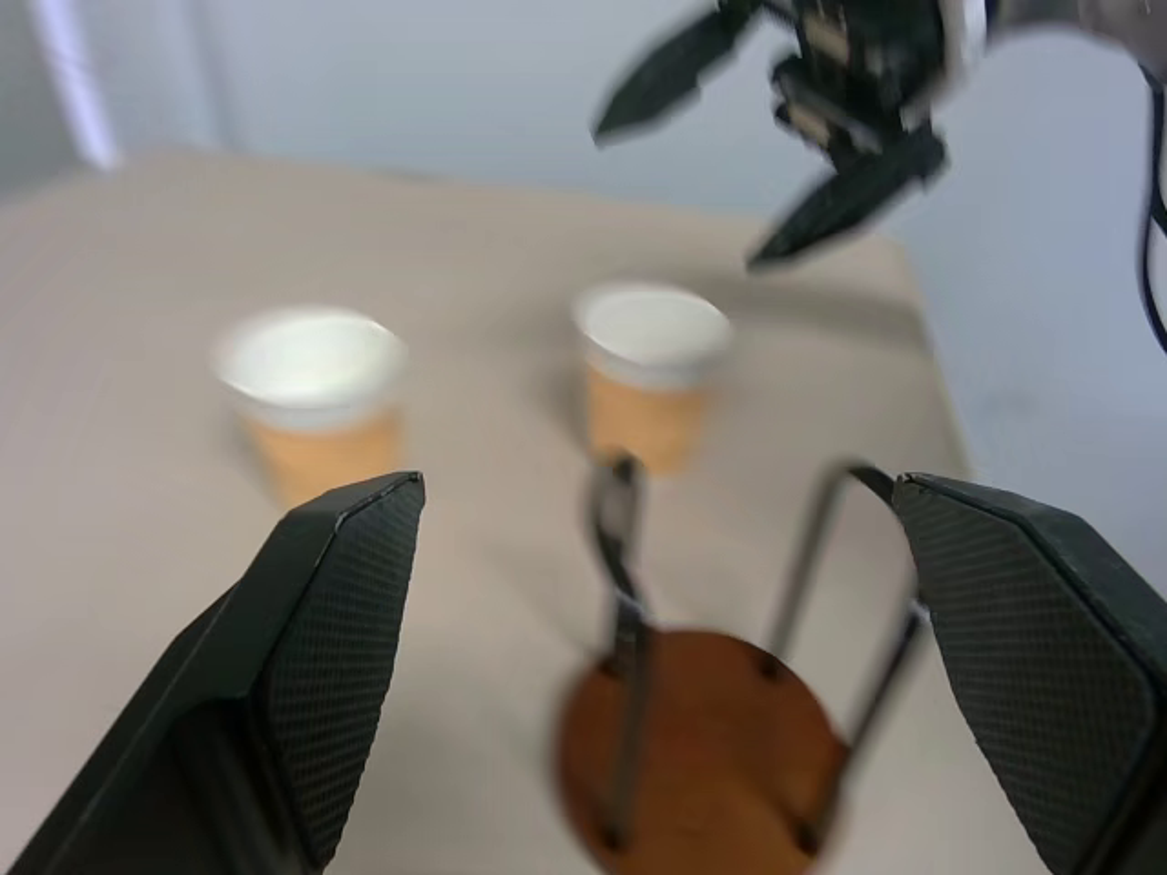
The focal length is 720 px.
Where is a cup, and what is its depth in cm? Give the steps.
Pixel: (294, 414)
Opposite edges: (242, 423), (403, 365)
Span in the image = √((403 − 242)² + (423 − 365)²) = 171 px
True span ≈ 7.2 cm
Depth = focal length × true span ÷ span in the image = 720 × 7.2 ÷ 171 = 30.3 cm
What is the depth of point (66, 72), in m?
0.732
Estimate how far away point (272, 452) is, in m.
0.310
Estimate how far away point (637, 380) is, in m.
0.324
